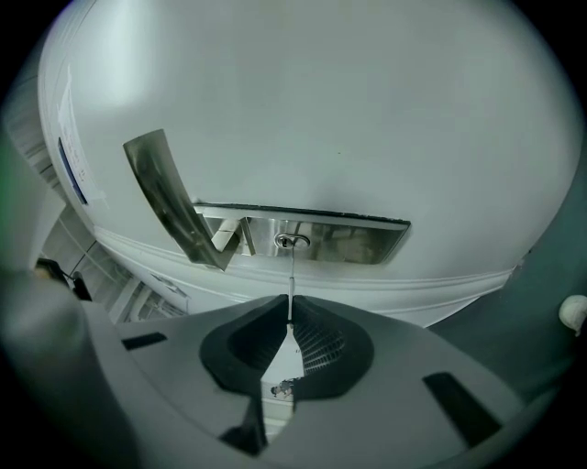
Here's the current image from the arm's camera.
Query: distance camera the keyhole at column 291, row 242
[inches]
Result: 6.0 inches or so.
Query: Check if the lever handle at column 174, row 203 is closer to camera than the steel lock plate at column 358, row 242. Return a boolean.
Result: True
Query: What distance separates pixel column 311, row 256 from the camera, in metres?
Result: Its depth is about 0.165 metres.
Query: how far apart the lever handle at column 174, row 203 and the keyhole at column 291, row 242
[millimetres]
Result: Just about 113 millimetres.
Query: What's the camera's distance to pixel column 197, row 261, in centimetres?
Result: I'd estimate 10.4 centimetres.
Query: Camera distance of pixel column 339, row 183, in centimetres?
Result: It's 11.4 centimetres away.
